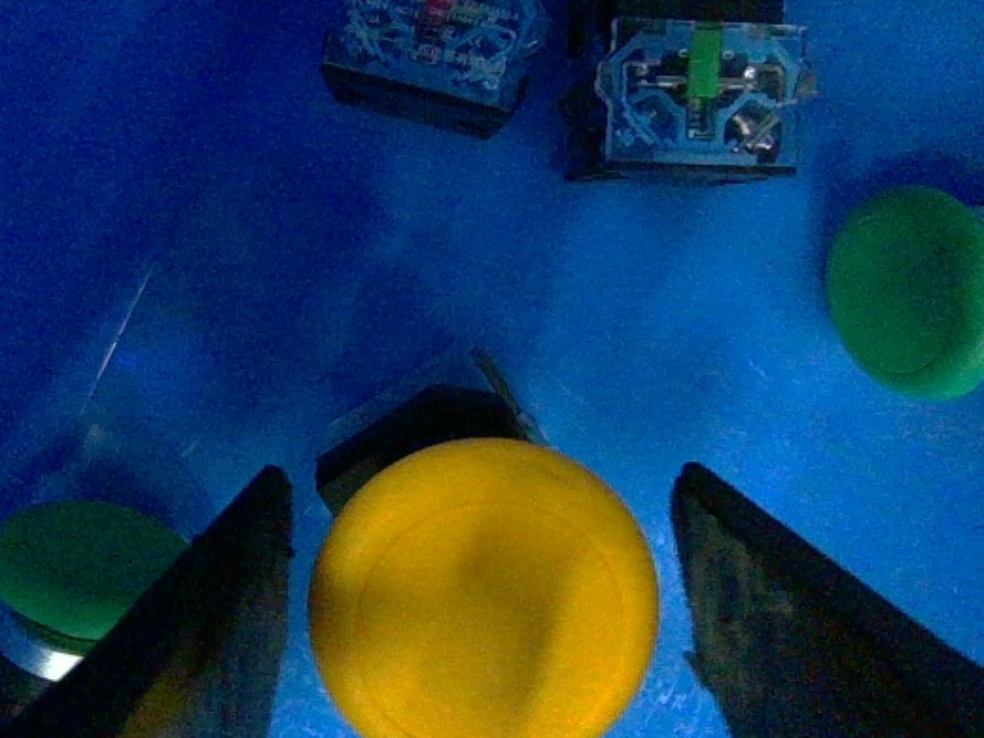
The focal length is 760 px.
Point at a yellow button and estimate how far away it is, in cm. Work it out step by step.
Location: (483, 598)
Edge pixels: (311, 601), (657, 601)
Apparent size = 657 - 311 = 346 px
Physical size ≈ 3.7 cm
Depth = focal length × physical size / apparent size = 760 × 3.7 / 346 = 8.1 cm
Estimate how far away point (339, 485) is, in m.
0.122
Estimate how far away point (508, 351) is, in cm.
15.3
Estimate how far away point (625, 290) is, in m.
0.156
